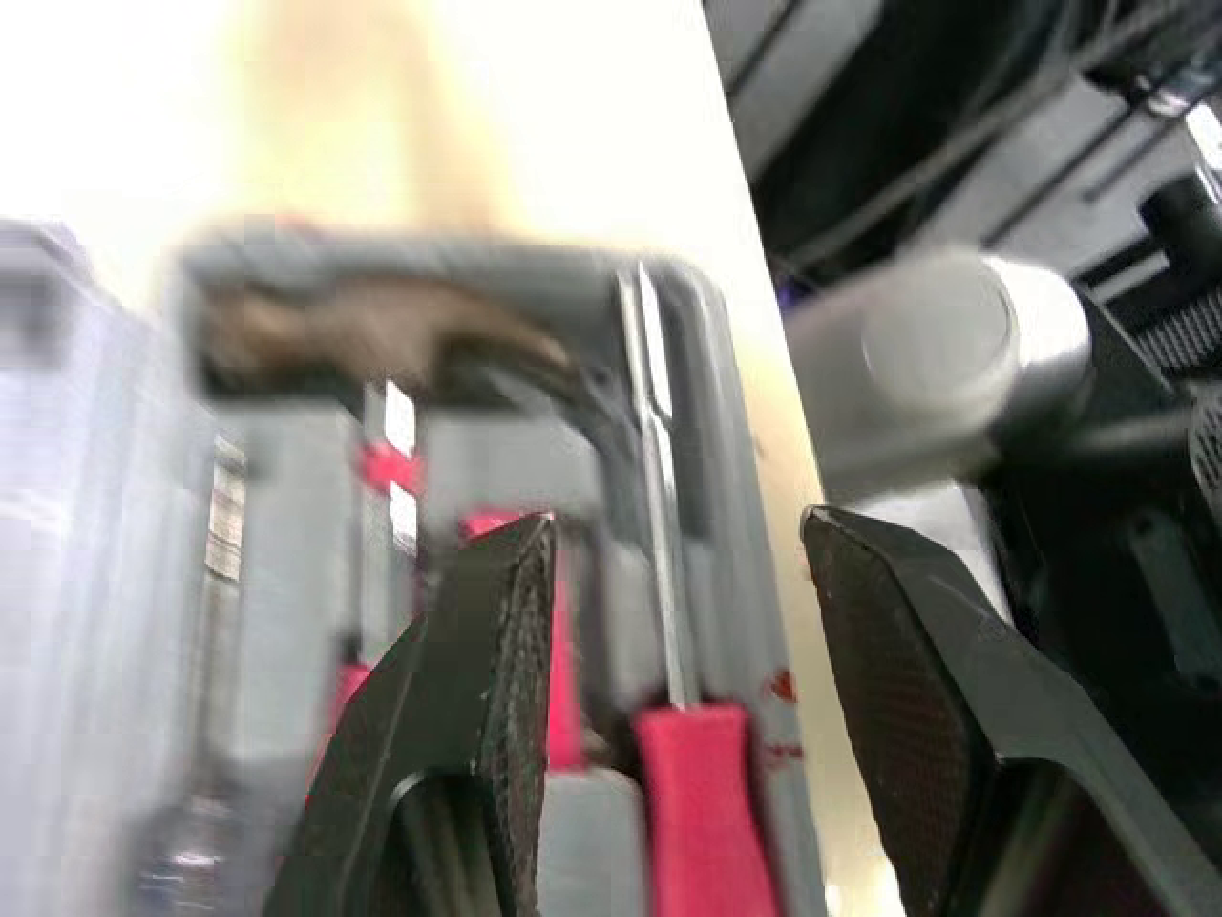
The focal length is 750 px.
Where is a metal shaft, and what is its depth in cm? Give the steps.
Position in the image: (638, 297)
Endpoints: (635, 268), (689, 704)
Apparent size = sqrt((689 - 635)^2 + (704 - 268)^2) = 439 px
Real size: about 9.5 cm
Depth = focal length * real size / apparent size = 750 * 9.5 / 439 = 16.2 cm
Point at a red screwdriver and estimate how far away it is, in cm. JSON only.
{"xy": [711, 868], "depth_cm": 12.9}
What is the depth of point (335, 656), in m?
0.13
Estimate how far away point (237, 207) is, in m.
0.18
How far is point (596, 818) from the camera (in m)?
0.13
